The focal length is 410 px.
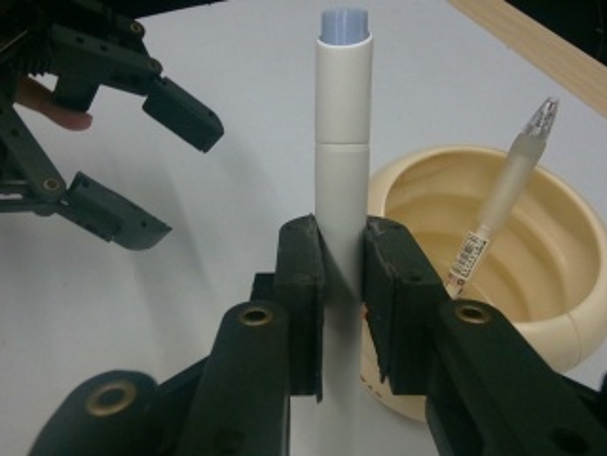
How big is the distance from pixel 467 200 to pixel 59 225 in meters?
0.252

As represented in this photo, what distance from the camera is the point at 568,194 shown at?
16.1 cm

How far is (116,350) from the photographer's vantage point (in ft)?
0.732

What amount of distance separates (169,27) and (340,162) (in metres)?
0.407

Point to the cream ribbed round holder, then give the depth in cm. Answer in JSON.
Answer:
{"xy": [558, 265], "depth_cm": 17.5}

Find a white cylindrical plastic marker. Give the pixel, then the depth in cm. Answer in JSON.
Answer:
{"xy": [342, 162], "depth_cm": 8.1}

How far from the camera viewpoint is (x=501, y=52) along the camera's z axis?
394 mm

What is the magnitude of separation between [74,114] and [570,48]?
0.478m

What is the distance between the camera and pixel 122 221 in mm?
167

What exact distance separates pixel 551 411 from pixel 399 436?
0.557 ft

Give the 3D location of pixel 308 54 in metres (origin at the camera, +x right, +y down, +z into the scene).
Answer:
(0.005, -0.164, 0.389)

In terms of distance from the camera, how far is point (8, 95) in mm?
172

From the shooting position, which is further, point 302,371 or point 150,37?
point 150,37

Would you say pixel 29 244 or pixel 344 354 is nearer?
pixel 344 354

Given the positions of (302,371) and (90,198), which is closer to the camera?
(302,371)

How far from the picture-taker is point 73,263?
0.255m

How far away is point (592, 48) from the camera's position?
130.5cm

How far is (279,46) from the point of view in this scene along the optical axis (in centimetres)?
39.6

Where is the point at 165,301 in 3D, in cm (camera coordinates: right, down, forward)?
(-8.0, 4.3, 24.0)
